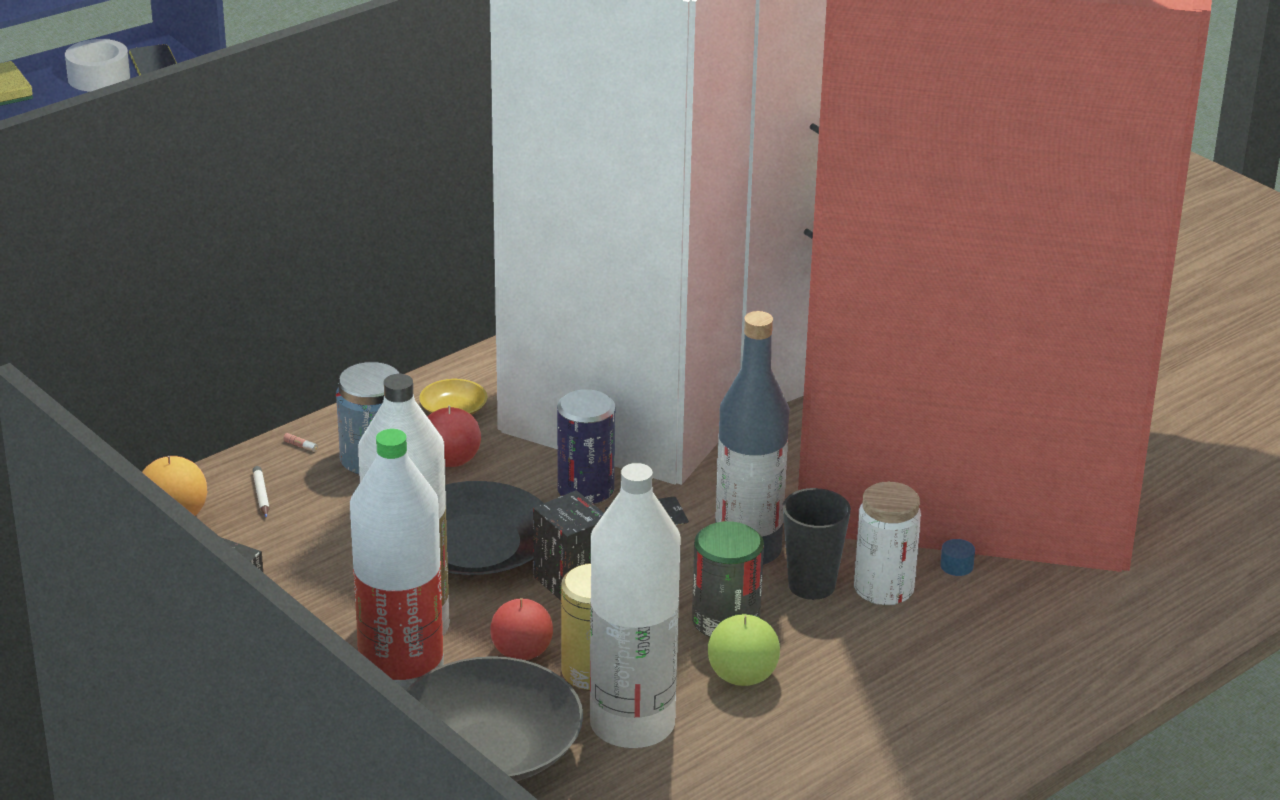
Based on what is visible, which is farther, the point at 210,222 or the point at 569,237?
the point at 210,222

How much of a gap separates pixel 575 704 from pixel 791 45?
0.790 metres

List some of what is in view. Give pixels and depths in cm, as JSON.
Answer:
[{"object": "cup", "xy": [814, 540], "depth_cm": 283.4}]

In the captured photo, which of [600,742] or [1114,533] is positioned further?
[1114,533]

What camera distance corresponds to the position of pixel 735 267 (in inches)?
119.78

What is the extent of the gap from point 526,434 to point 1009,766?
77.1 cm

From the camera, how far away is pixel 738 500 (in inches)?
113.87

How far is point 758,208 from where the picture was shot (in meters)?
3.028

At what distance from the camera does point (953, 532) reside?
9.688ft

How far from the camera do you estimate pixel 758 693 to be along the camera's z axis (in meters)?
2.753

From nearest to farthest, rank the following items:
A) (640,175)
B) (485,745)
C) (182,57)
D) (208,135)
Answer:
(485,745) < (640,175) < (208,135) < (182,57)

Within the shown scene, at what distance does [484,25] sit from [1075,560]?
108.0 cm

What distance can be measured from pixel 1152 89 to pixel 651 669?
0.763m

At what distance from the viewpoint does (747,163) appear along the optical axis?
2.990 meters

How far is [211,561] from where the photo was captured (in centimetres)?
259.1

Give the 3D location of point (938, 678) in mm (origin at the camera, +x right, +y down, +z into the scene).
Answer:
(315, 294, 2778)

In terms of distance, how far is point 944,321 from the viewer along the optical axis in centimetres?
280.8

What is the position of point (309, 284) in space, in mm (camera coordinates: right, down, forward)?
(-430, -150, 3428)
